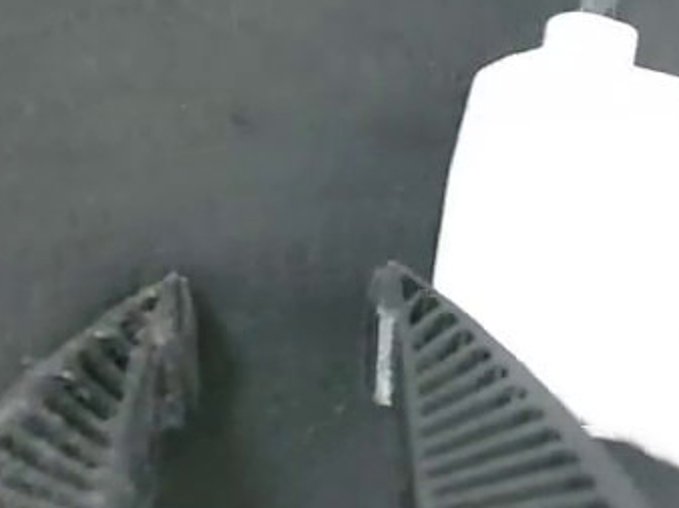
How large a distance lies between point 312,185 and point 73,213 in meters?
0.036

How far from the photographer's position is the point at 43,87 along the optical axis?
125 mm

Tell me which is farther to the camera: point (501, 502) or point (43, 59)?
point (43, 59)

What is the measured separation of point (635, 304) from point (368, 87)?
5.2 centimetres

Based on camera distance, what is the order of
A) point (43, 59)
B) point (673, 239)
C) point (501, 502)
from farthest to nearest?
point (673, 239) → point (43, 59) → point (501, 502)

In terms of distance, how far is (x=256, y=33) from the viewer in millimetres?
135

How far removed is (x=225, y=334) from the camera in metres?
0.136

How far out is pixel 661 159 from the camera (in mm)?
145

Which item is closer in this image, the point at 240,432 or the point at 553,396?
the point at 553,396

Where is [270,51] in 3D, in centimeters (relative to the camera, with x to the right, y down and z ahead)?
(-1.0, -3.1, 13.6)

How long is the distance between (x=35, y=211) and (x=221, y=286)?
29mm

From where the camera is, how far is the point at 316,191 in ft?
0.457

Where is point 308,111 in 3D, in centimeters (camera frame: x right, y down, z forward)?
(-0.5, -2.2, 13.8)

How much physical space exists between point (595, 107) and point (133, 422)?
0.274 ft

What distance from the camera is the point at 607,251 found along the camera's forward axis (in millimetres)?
140

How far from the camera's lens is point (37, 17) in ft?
0.408

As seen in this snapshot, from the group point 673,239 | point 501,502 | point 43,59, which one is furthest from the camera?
point 673,239

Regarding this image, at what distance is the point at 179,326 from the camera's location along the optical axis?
0.121 meters

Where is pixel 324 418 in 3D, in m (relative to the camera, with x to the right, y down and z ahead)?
(-0.002, 0.025, 0.141)

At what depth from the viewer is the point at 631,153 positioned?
14.3 centimetres

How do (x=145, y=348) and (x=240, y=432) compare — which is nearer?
(x=145, y=348)

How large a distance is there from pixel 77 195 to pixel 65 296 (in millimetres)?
14
